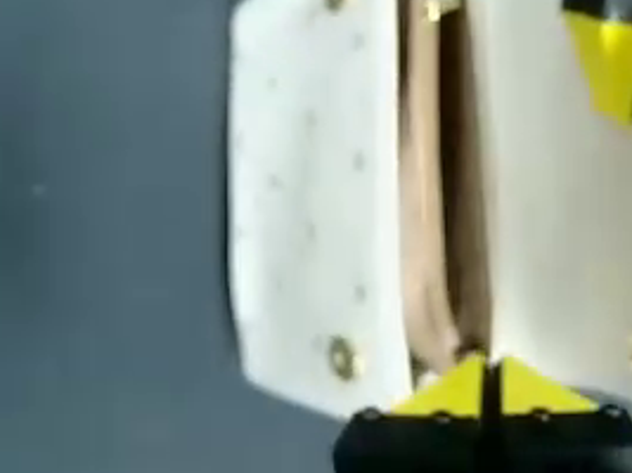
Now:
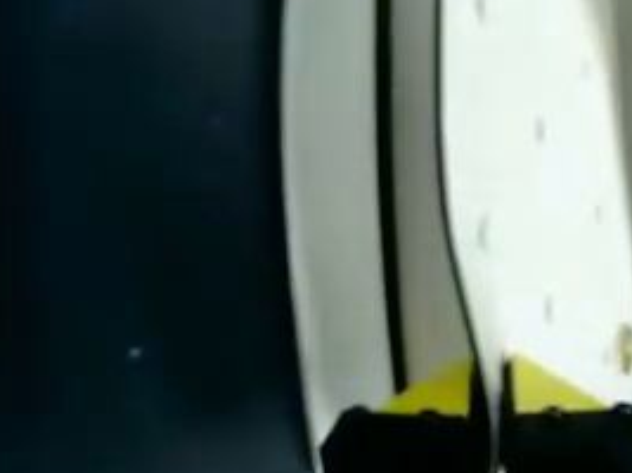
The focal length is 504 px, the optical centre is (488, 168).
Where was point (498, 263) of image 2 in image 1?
[266, 224]
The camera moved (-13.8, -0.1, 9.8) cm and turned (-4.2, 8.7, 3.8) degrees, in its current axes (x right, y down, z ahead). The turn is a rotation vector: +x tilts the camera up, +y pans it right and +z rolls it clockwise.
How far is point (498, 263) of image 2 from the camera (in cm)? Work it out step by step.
Same point in image 1: (266, 224)
Lens distortion: too large to triangulate
Depth ≈ 10.6 cm
